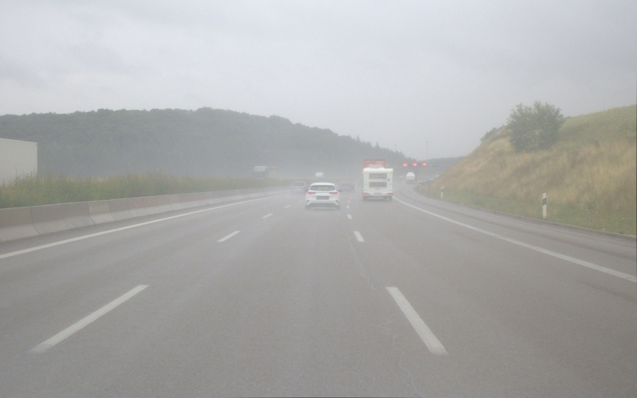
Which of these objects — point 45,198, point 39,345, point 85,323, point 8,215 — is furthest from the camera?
point 45,198

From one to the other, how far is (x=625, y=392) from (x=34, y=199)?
77.9ft

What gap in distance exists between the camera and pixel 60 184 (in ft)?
115

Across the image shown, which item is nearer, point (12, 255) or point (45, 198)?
point (12, 255)

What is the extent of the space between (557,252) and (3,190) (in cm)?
1378

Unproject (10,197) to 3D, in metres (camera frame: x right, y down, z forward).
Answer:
(-7.68, 0.07, 28.55)

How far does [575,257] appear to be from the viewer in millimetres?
22876

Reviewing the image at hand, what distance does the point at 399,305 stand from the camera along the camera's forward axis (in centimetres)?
1386

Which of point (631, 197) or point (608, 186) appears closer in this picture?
point (631, 197)

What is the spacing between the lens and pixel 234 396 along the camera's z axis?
7979 millimetres

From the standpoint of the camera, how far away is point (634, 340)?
1091 cm

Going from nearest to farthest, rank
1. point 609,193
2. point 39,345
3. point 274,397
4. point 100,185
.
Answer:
1. point 274,397
2. point 39,345
3. point 100,185
4. point 609,193

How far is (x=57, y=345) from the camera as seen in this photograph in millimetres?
10455

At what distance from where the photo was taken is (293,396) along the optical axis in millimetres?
7915

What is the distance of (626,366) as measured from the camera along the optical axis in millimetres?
9378

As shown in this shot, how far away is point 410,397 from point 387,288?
8.11m

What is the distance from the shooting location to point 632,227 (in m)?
35.8

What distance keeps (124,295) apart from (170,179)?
41.5m

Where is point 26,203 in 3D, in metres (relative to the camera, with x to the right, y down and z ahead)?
(-7.56, 0.22, 29.65)

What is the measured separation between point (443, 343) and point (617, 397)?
2.76 m

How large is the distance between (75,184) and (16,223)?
33.0 feet

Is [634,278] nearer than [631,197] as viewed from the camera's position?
Yes

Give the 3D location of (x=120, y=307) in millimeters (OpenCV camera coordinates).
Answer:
(-2283, 1305, 13278)
